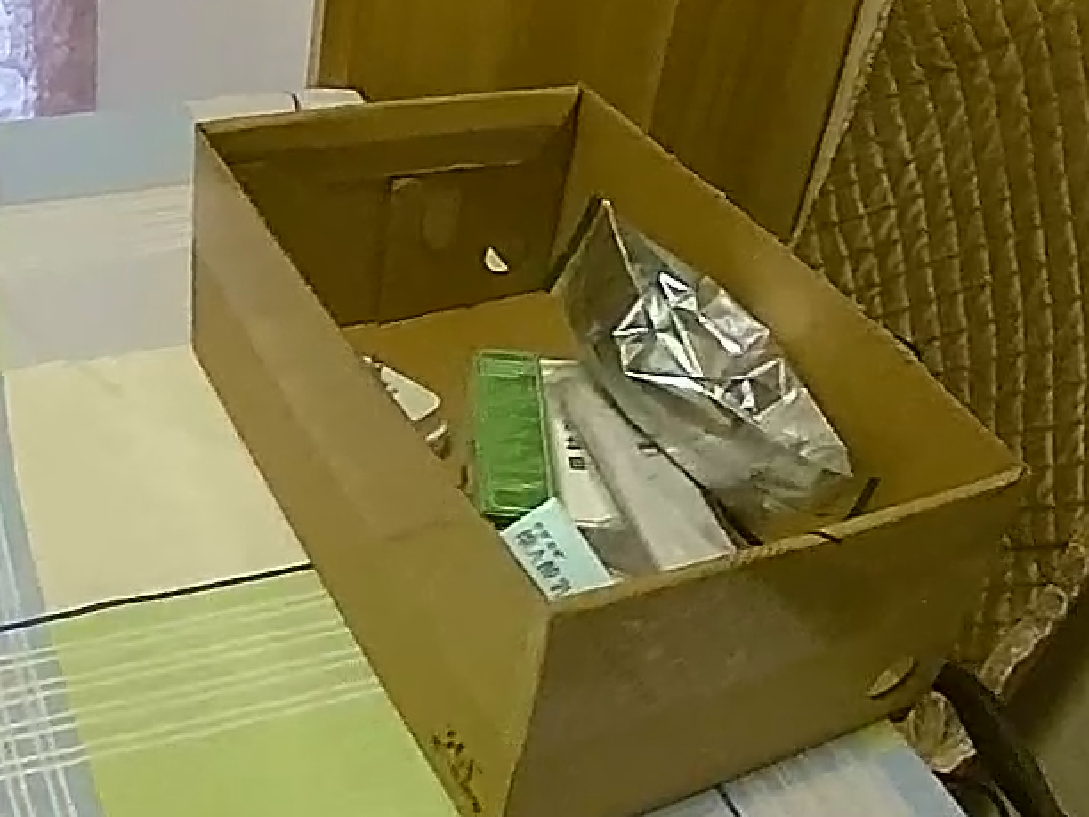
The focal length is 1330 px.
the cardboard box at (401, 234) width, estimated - 0.244 m.
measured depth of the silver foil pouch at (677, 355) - 0.562 m.
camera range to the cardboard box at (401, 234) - 0.668 m.
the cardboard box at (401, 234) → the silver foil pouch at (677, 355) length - 0.179 m.
